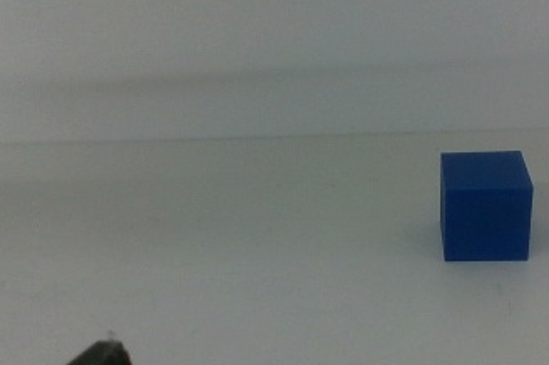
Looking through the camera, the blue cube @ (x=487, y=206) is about 17.1in away.
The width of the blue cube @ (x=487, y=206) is 2.0in.
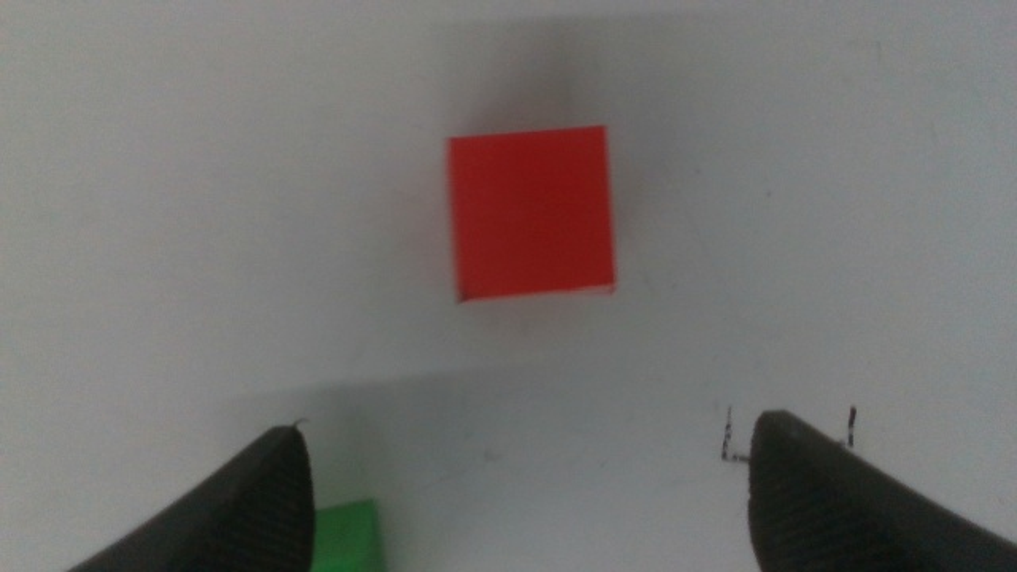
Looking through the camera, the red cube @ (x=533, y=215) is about 8.6in away.
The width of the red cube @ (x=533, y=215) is 2.0in.
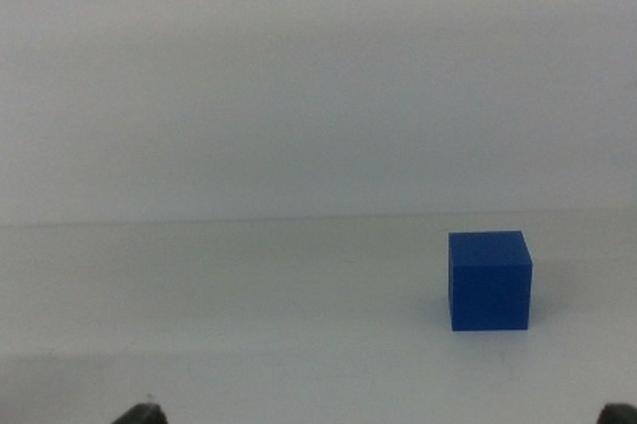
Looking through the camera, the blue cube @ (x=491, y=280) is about 17.1in away.
